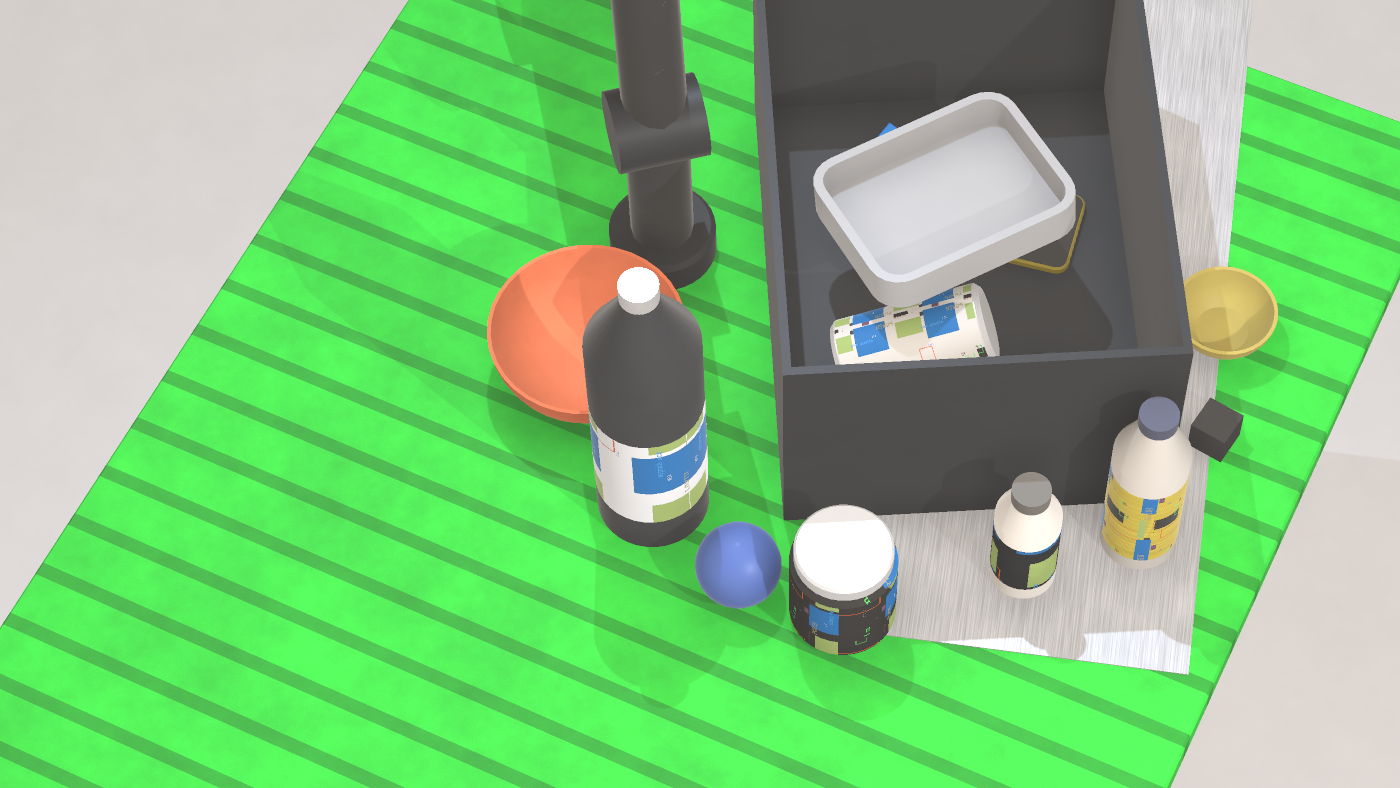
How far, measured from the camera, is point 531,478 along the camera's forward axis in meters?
2.758

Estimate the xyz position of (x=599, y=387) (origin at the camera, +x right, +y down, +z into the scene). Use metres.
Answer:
(-0.073, -0.005, 2.542)

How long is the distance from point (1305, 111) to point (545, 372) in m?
0.678

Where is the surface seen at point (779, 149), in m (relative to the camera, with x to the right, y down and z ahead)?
(0.066, -0.204, 2.910)

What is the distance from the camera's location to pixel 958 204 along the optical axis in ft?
9.039

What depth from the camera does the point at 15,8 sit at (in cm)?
386.8

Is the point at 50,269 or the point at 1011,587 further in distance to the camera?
the point at 50,269

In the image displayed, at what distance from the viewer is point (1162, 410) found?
2.559m

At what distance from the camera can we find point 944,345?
8.914 ft

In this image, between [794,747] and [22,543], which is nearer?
[794,747]

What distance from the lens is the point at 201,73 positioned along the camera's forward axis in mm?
3816

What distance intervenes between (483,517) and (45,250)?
3.683 ft

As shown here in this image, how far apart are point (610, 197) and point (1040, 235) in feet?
1.264

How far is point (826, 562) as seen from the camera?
2597 millimetres

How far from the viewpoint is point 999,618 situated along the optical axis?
268.4cm

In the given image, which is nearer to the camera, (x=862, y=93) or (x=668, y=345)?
(x=668, y=345)

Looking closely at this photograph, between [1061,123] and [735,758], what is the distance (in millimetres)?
639
